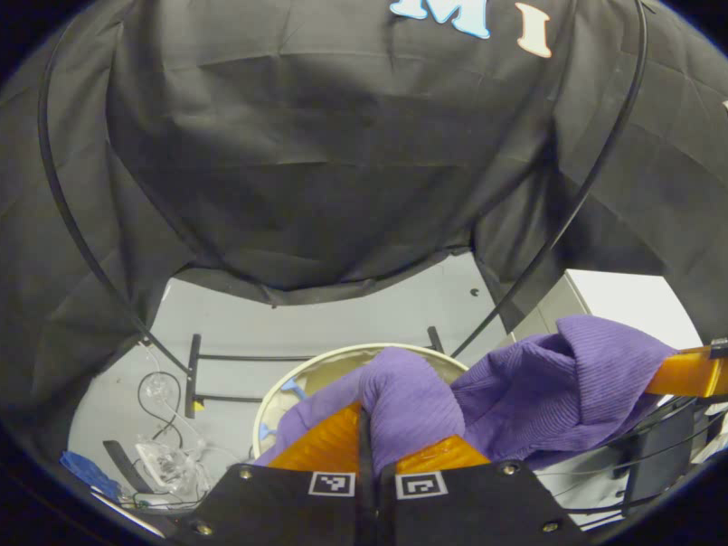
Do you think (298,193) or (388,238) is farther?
(388,238)

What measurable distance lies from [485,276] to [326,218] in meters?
0.88

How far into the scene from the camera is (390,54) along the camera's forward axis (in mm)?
594

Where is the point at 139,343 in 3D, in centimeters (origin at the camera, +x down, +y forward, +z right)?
(33.9, 87.6, -90.7)

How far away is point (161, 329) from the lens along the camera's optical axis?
3.119 feet

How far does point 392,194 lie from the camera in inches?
39.21

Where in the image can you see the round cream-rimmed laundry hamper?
(325, 357)

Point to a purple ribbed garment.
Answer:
(542, 389)

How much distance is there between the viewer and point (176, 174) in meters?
0.77

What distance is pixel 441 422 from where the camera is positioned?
100mm

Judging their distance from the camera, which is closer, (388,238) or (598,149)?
(598,149)

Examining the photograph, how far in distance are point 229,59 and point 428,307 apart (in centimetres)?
129.5

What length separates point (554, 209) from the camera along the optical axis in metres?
1.01

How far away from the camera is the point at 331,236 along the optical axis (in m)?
1.08

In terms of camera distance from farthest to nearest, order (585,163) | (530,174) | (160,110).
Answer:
(530,174)
(585,163)
(160,110)

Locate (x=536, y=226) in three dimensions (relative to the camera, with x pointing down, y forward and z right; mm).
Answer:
(-234, 1147, 798)

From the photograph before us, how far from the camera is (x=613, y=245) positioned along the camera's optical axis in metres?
0.79

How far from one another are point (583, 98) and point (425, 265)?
1.09 metres

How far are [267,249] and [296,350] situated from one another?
1.488 ft
